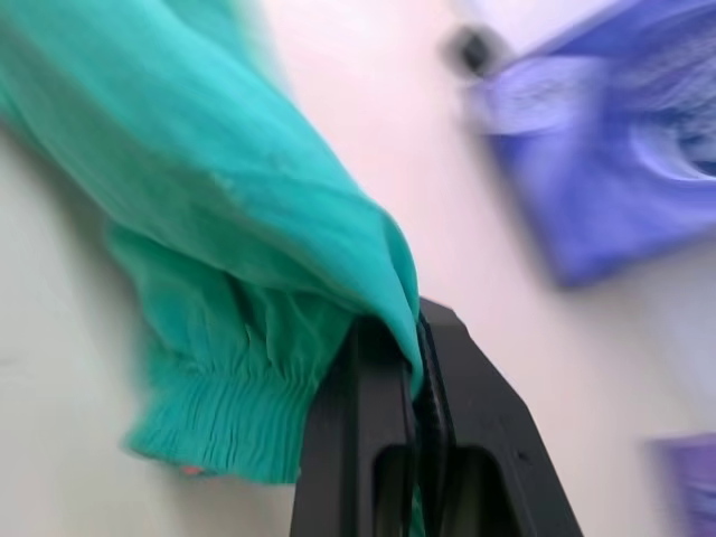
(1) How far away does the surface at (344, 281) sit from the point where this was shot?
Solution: About 0.073m.
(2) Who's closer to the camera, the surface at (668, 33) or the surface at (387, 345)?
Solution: I'd say the surface at (387, 345).
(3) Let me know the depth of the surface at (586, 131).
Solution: It's about 0.425m away.
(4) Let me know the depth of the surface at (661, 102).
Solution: 0.401m or so.
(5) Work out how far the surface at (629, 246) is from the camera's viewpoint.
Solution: 0.396m or so.
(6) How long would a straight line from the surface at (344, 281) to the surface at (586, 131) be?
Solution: roughly 0.439m
